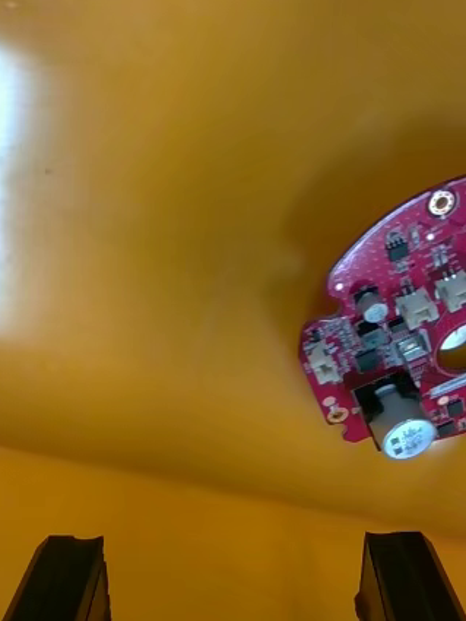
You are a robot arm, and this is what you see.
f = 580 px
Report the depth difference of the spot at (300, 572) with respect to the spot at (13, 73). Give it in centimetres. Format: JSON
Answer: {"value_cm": 4.6}
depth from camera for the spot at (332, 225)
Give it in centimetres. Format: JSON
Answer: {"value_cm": 15.1}
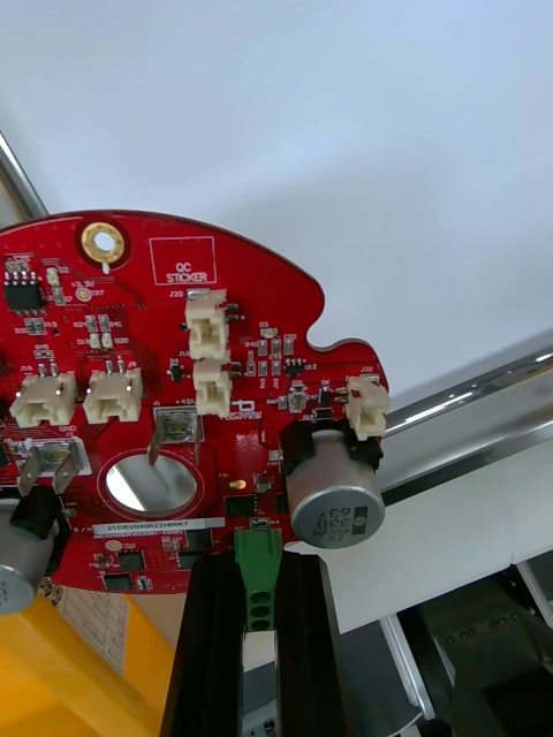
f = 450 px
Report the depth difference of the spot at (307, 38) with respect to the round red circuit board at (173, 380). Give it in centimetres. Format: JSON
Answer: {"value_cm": 5.0}
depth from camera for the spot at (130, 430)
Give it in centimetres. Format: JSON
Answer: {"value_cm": 9.4}
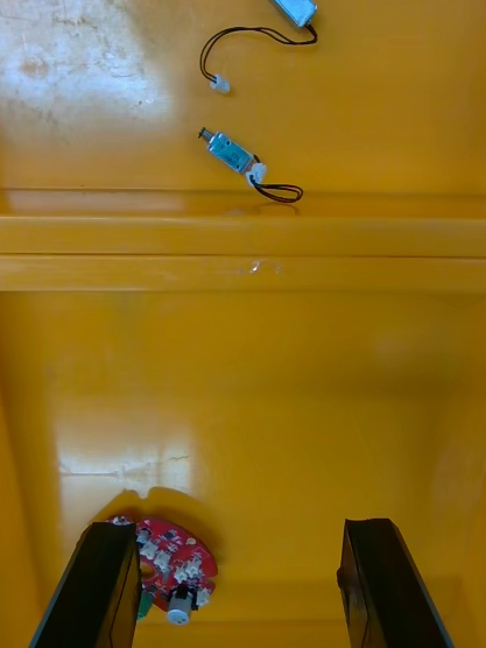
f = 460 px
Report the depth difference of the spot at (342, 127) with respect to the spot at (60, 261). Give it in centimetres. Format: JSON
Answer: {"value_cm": 4.5}
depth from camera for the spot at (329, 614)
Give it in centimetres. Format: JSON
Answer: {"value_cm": 33.4}
